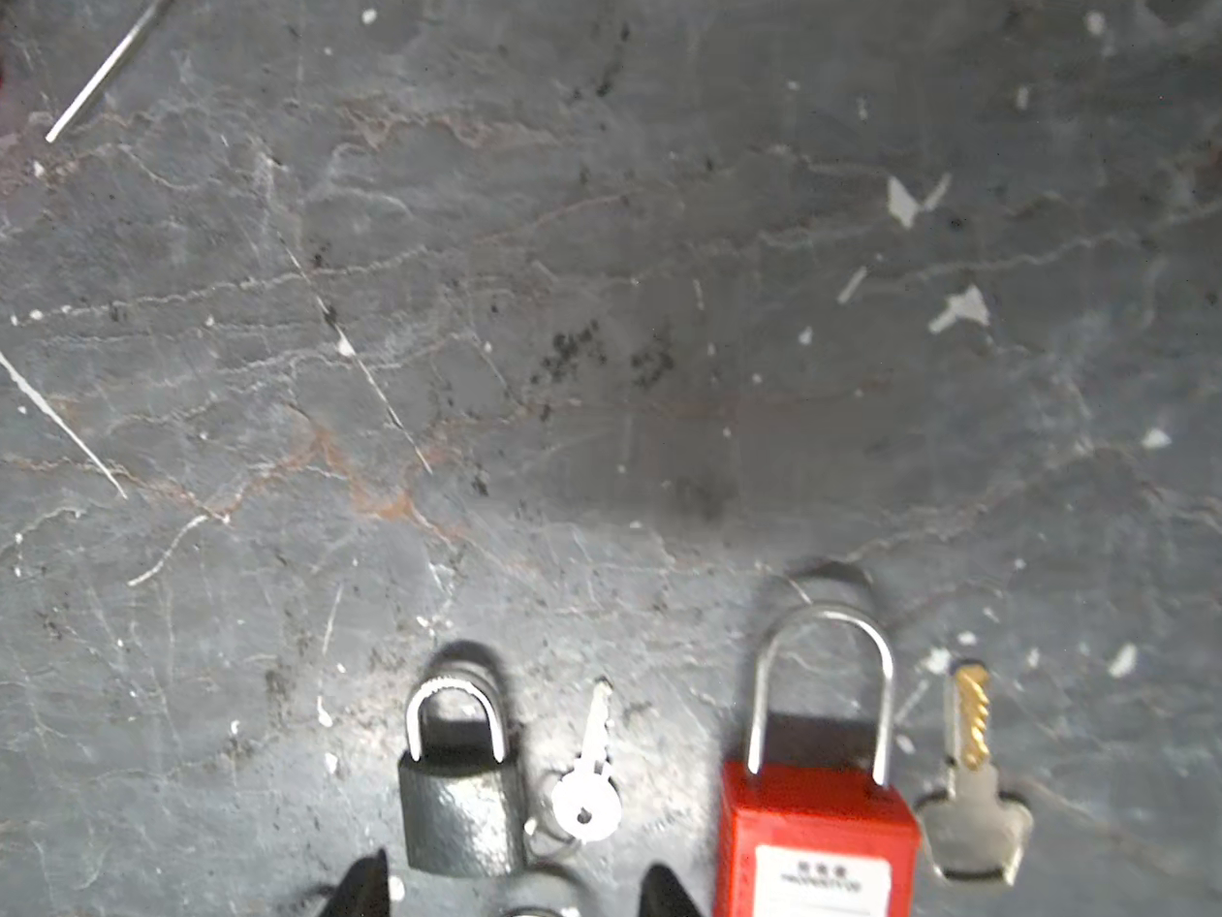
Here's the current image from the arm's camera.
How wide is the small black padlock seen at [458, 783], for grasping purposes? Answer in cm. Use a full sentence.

In reality, the small black padlock seen at [458, 783] is 3.0 centimetres wide.

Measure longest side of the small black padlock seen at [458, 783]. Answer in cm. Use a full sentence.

The longest measurement of the small black padlock seen at [458, 783] is around 5.2 centimetres.

